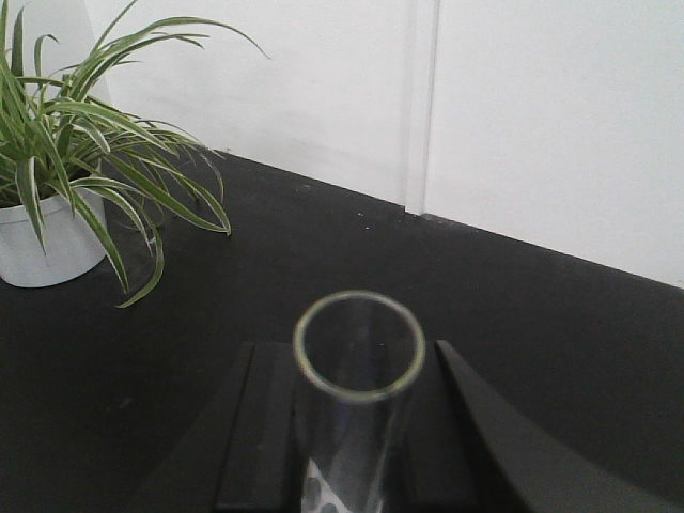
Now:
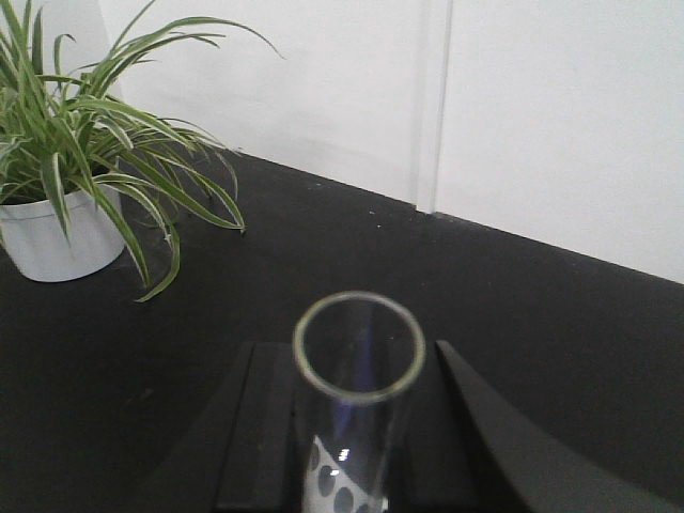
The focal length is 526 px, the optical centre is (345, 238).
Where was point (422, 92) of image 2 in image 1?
[410, 92]
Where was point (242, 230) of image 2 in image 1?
[228, 233]
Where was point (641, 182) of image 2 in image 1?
[631, 182]
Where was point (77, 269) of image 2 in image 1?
[56, 275]
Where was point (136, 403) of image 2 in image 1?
[116, 413]
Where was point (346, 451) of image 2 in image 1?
moved
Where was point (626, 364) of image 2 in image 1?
[617, 367]
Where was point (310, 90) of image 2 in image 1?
[297, 90]
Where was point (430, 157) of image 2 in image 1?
[418, 158]
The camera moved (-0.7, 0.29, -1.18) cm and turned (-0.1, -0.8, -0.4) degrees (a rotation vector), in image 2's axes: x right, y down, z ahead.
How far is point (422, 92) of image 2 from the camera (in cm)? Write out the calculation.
In image 1: (410, 92)
Lens distortion: small
With the camera's turn undone = (410, 92) rotated by (0.1, 0.8, 0.4) degrees = (419, 91)
Disparity in x = 419 - 422 = -3 px, too small to triangulate
Estimated depth ≈ 75.9 cm
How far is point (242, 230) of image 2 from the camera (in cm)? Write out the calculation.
In image 1: (228, 233)
Lens distortion: small
With the camera's turn undone = (228, 233) rotated by (0.1, 0.8, 0.4) degrees = (236, 231)
Disparity in x = 236 - 242 = -6 px, too small to triangulate
Estimated depth ≈ 79.9 cm
